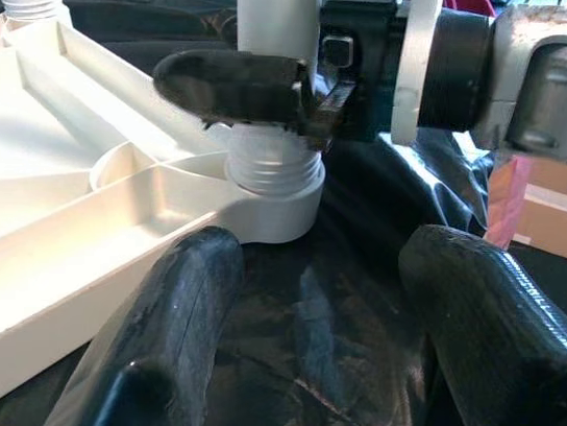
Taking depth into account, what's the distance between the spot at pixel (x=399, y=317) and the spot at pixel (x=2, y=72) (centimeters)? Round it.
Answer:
approx. 31 centimeters
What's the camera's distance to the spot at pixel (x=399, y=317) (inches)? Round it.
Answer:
approx. 7 inches
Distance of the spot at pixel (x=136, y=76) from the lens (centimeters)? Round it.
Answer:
approx. 28 centimeters
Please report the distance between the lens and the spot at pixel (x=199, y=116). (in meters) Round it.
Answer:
approx. 0.17 meters
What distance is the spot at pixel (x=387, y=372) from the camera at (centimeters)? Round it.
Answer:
approx. 16 centimeters
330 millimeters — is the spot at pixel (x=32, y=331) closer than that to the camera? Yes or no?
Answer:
yes
